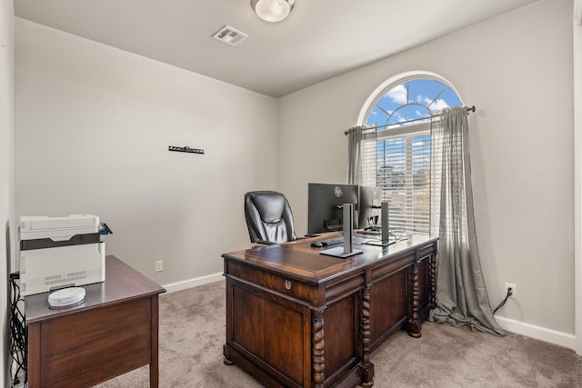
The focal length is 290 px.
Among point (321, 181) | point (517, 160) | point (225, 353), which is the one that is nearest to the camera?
point (225, 353)

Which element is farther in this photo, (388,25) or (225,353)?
(388,25)

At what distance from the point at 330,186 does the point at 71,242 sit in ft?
4.81

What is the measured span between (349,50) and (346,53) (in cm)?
7

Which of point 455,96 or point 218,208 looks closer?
point 455,96

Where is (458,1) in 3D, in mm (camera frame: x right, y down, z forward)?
(1294, -1487, 2205)

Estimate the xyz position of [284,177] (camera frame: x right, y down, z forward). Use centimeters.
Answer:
(-11, -25, 443)

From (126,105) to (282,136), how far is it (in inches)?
85.3

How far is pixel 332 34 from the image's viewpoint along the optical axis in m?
2.64

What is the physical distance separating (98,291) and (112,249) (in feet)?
5.97

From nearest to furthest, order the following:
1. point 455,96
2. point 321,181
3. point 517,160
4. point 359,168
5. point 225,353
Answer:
point 225,353 → point 517,160 → point 455,96 → point 359,168 → point 321,181

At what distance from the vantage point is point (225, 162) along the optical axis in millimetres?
3834

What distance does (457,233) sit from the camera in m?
2.54

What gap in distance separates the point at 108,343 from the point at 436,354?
6.72 ft

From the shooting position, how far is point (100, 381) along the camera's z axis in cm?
119

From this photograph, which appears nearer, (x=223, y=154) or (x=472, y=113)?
(x=472, y=113)

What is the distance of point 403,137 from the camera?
314 centimetres

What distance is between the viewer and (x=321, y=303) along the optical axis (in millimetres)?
1396

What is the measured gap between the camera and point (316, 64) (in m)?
3.31

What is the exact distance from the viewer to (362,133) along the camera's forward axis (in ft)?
10.9

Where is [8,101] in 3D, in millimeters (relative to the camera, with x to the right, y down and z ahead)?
(-1647, -541, 1668)

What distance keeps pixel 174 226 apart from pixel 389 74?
9.81 feet

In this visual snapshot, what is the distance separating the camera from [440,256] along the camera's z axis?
2.66 metres
